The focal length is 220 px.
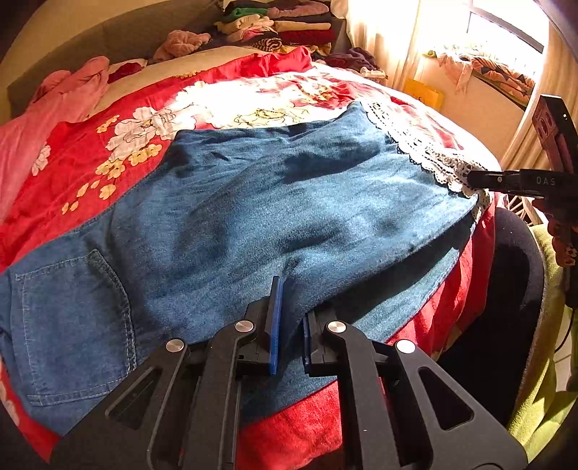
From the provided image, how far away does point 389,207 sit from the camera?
16.8cm

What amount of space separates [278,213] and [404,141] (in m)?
0.193

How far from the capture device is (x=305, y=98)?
13.71 inches

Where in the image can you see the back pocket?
(72,325)

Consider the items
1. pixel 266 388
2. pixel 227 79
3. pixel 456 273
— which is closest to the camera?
pixel 266 388

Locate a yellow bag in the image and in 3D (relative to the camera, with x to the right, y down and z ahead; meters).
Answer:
(422,92), at (0.963, -0.993, 1.153)

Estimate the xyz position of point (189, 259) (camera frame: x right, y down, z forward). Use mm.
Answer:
(-60, 17, 125)

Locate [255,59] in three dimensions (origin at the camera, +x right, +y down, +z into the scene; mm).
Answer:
(-82, -424, 428)

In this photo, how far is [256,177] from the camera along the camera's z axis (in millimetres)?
167

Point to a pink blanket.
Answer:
(54, 108)

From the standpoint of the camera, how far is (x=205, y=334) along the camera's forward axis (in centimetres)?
10.6

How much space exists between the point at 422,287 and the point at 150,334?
0.598 ft

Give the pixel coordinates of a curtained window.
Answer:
(487,28)

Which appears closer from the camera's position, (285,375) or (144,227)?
(285,375)

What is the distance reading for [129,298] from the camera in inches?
4.21

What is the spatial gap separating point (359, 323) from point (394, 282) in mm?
40

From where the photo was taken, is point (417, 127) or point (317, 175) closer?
point (317, 175)

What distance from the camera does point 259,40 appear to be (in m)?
1.173

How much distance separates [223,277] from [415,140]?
26.9 cm

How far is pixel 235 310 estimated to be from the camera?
0.378 feet

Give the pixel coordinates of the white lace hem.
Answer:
(415, 148)

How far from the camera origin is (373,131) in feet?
0.748
